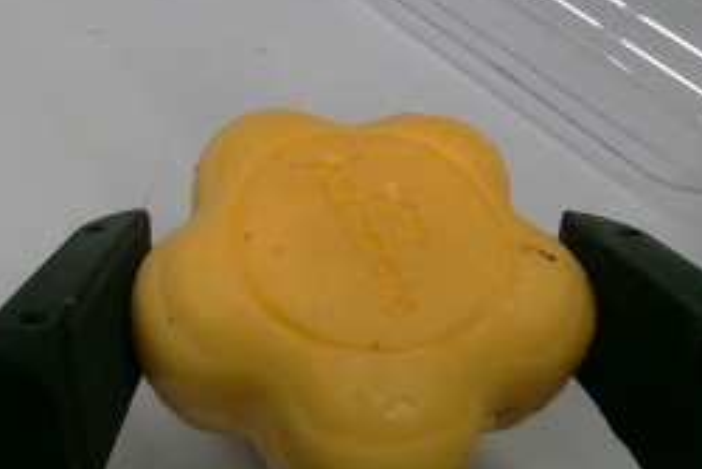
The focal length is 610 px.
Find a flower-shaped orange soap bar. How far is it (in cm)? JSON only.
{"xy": [366, 304], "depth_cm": 6.9}
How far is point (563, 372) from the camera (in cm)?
7.6
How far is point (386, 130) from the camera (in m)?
0.083
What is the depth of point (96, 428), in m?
0.072
